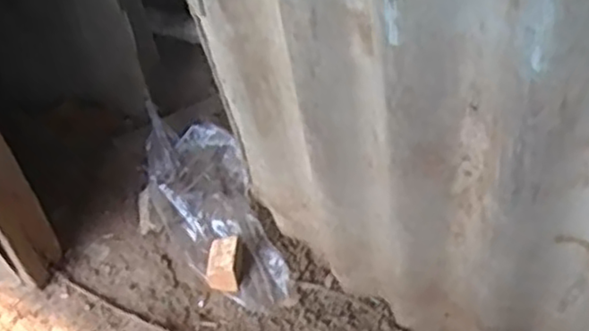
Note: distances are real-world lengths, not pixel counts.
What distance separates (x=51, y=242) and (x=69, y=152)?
14.1 cm

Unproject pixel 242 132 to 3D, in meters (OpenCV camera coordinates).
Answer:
(-0.048, -0.030, 0.658)

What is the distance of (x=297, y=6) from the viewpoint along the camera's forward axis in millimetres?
424

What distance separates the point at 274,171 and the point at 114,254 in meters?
0.205

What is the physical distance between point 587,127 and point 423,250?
0.196 meters

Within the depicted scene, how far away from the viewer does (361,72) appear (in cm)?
46.1

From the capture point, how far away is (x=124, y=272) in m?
0.714

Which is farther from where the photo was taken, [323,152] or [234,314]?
[234,314]

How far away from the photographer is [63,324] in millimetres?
676

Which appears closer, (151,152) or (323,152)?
(323,152)

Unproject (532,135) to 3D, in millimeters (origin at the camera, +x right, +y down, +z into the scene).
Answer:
(127, -16, 378)

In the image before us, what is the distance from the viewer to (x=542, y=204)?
1.399ft

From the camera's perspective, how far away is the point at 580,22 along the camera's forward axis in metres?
0.316

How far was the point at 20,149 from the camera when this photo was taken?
80.0cm

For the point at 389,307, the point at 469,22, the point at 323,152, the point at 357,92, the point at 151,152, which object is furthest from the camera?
the point at 151,152

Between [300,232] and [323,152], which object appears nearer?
[323,152]

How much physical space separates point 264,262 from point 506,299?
0.856 ft

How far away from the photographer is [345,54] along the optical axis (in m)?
0.450

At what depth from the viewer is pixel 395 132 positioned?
44.7cm

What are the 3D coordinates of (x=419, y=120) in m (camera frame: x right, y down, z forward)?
(0.076, -0.027, 0.429)

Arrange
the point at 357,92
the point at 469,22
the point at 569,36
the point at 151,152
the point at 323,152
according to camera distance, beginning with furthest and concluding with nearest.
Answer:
1. the point at 151,152
2. the point at 323,152
3. the point at 357,92
4. the point at 469,22
5. the point at 569,36

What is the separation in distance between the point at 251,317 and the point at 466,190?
0.292 meters

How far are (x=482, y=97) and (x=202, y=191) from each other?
1.338 feet
